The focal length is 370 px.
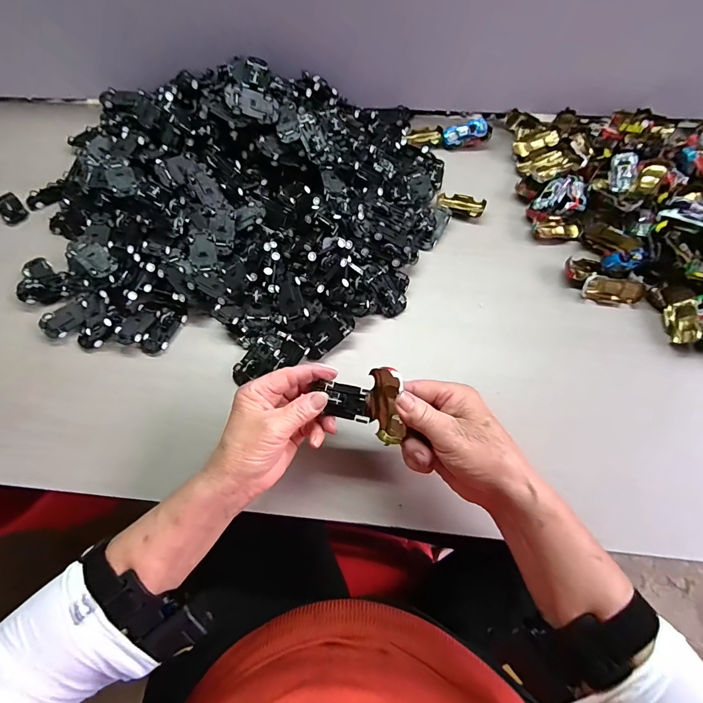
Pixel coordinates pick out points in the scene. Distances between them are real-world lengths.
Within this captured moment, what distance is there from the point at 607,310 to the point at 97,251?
23.61 inches

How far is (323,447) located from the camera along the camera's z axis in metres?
0.392

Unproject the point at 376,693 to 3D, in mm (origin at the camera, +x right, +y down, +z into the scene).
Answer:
(18, 242, 265)

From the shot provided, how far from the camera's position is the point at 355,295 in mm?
431

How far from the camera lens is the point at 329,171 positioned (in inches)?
19.66

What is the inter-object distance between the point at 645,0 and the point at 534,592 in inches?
34.25

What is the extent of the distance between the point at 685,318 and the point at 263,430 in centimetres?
46.3

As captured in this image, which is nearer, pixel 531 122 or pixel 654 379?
pixel 654 379

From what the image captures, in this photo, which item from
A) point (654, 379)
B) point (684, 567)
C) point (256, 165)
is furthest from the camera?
point (684, 567)

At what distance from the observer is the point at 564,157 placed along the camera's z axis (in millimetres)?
516

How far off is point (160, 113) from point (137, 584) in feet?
1.693

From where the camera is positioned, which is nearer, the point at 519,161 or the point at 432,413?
the point at 432,413

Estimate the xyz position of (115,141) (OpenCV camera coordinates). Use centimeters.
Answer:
(-30.6, -27.3, 48.6)

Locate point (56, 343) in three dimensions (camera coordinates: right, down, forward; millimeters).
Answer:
(-346, -9, 439)

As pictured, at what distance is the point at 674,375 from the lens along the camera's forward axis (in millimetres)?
423

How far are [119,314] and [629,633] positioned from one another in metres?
0.545

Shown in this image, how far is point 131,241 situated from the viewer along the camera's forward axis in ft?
1.466

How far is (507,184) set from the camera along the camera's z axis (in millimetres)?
521

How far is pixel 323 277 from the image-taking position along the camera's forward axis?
414 mm

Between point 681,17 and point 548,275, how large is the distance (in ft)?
1.736

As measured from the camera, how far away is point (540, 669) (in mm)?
267

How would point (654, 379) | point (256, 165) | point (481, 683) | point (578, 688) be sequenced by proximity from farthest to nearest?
point (256, 165), point (654, 379), point (481, 683), point (578, 688)

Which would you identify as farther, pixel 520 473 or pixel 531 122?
pixel 531 122
